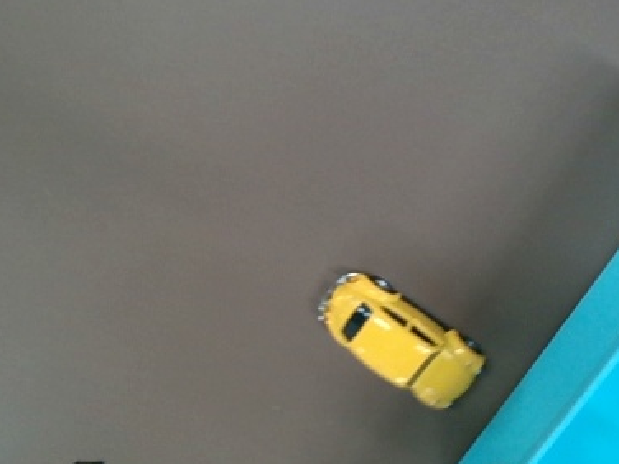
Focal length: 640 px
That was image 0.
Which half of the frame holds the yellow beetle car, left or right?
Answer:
right
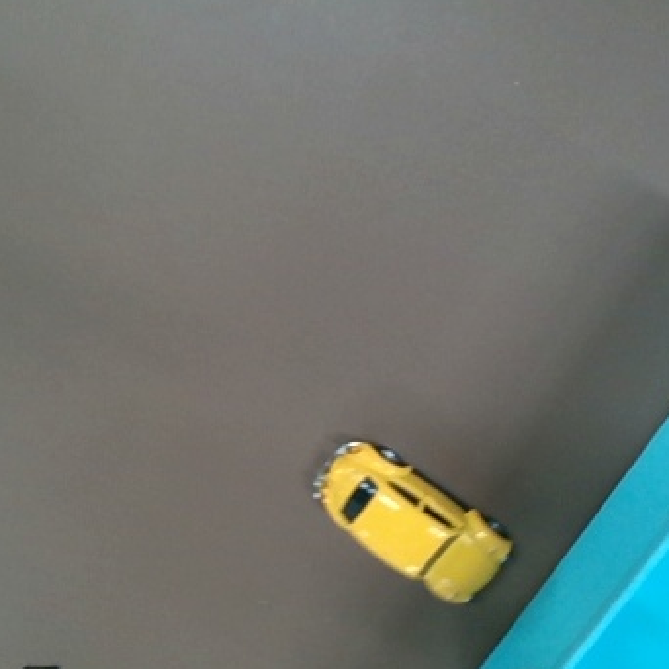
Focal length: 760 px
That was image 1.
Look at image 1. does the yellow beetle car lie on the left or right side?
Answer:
right
